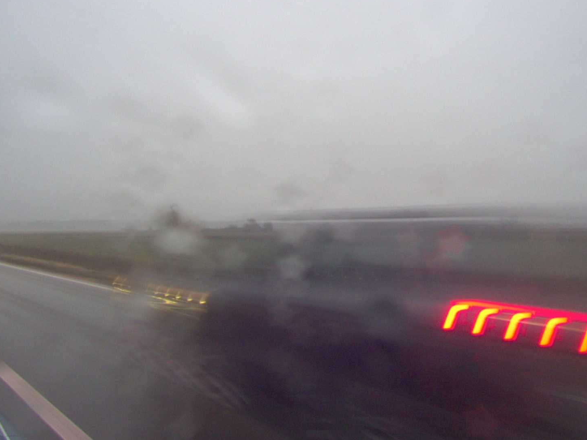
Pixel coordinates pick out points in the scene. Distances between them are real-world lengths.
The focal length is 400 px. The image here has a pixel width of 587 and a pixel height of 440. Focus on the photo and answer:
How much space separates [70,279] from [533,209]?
14.9 m

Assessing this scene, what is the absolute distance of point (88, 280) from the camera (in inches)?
524

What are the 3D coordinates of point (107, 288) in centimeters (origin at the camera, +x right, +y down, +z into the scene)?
(-524, 188, 1183)

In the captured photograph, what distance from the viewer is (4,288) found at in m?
11.2

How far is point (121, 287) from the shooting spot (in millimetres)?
12131

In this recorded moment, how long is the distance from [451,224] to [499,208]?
0.26 m

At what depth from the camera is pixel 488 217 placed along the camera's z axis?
221cm

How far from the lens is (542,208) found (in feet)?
6.28

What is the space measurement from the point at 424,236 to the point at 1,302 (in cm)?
973

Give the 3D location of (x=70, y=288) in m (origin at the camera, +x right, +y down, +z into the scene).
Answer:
(-5.95, 1.79, 11.22)

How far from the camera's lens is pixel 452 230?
2.11 m

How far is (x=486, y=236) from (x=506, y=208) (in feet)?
0.74

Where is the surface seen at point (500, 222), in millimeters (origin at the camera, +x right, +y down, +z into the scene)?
(1041, 13, 1974)

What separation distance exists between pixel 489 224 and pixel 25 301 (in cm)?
960

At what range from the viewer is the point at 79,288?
11.3 m

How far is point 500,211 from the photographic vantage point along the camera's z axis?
2.04m

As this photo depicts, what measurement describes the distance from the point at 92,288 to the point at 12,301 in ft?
8.32

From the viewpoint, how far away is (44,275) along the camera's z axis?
14.7 meters
